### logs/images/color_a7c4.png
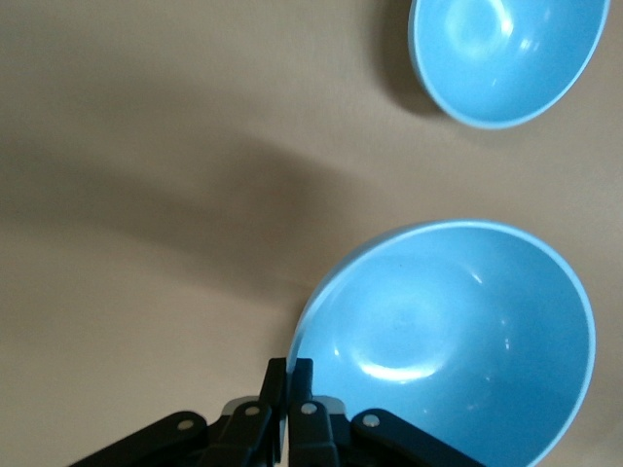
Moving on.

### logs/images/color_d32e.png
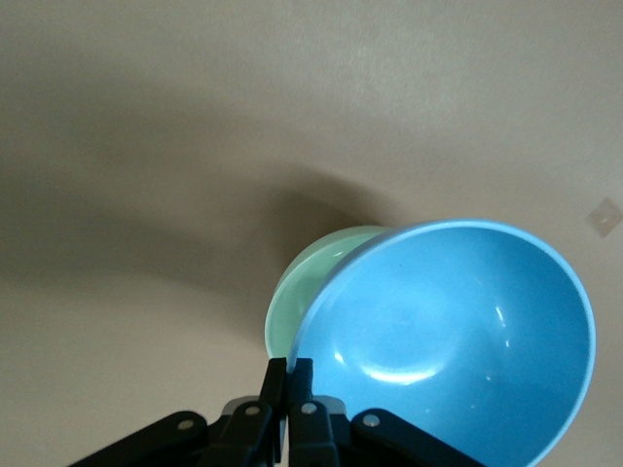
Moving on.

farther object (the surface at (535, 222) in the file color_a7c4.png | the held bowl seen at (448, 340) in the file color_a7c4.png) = surface at (535, 222) in the file color_a7c4.png
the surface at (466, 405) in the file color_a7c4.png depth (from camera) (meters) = 0.19
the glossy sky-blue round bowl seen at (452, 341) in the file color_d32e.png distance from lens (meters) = 0.20
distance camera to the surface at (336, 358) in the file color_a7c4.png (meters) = 0.19
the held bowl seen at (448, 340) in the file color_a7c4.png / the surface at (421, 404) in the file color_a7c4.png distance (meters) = 0.04
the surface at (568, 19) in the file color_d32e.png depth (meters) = 0.24
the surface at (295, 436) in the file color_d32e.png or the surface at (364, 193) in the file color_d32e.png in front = surface at (295, 436) in the file color_d32e.png
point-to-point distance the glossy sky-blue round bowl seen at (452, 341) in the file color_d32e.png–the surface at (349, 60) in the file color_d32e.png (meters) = 0.17
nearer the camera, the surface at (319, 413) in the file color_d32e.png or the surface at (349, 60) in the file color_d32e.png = surface at (319, 413) in the file color_d32e.png
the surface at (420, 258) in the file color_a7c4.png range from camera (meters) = 0.18
